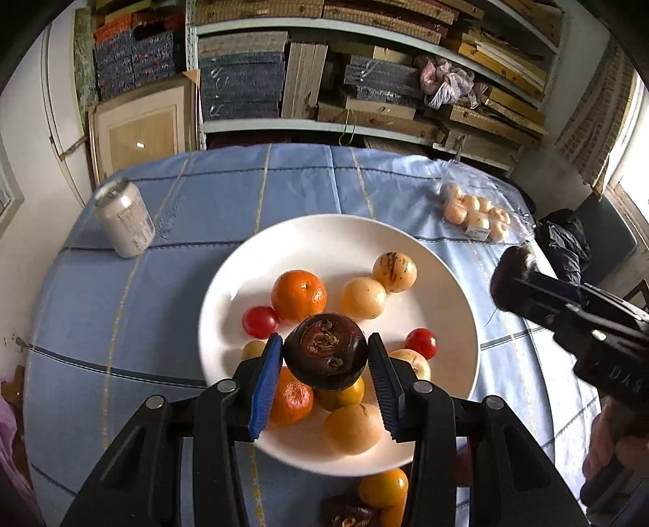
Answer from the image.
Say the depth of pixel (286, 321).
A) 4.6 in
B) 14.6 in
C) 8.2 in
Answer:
C
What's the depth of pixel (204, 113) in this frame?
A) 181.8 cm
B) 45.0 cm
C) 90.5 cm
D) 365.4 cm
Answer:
C
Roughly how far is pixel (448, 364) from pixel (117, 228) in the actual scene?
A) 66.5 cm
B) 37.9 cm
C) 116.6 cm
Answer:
B
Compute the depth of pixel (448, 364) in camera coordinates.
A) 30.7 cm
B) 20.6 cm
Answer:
B
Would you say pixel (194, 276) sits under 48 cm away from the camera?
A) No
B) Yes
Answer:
B
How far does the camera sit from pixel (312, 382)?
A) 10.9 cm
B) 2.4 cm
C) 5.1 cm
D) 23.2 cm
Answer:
A
